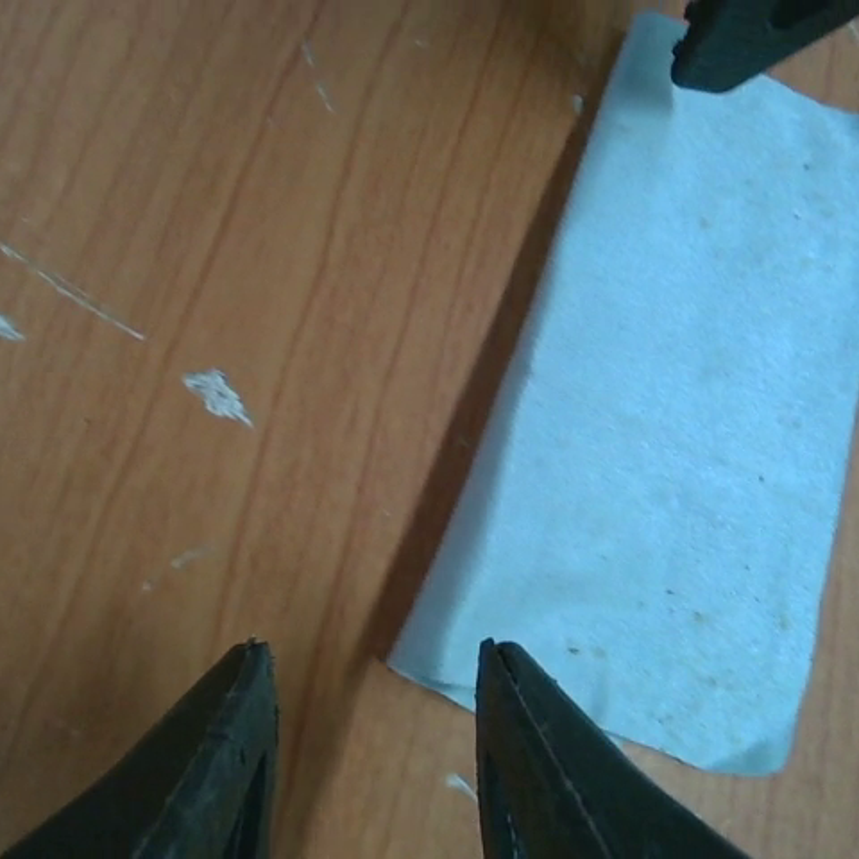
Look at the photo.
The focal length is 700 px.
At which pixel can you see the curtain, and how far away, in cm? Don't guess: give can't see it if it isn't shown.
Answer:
can't see it
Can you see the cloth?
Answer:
yep
